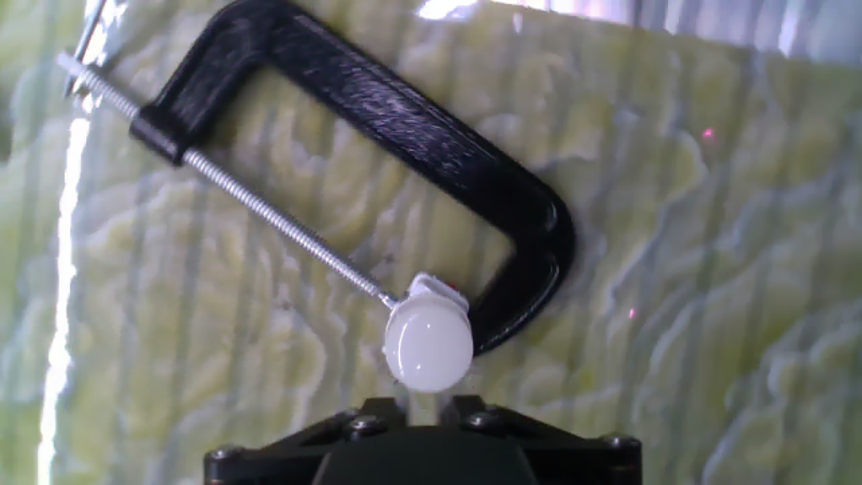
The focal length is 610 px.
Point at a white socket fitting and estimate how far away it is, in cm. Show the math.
Location: (428, 336)
Endpoints: (389, 317), (471, 358)
Apparent size = sqrt((471 - 389)^2 + (358 - 317)^2) = 92 px
Physical size: about 5.0 cm
Depth = focal length * physical size / apparent size = 610 * 5.0 / 92 = 33.2 cm
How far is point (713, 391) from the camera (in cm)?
43.4
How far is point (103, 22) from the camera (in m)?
0.417
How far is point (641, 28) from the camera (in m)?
0.415
